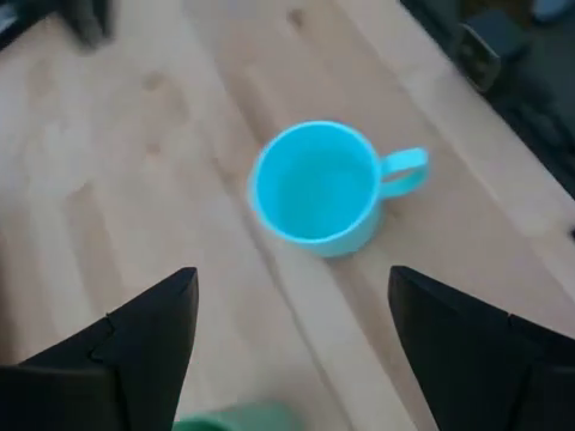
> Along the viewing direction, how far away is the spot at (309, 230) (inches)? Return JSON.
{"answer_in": 13.1}
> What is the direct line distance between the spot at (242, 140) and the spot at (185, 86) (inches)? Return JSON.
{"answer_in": 4.1}
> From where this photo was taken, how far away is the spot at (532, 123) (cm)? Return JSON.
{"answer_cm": 32.1}
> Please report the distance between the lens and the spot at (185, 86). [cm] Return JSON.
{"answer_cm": 42.3}
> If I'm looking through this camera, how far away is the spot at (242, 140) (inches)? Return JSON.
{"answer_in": 15.2}
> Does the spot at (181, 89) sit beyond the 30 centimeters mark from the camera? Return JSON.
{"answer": true}
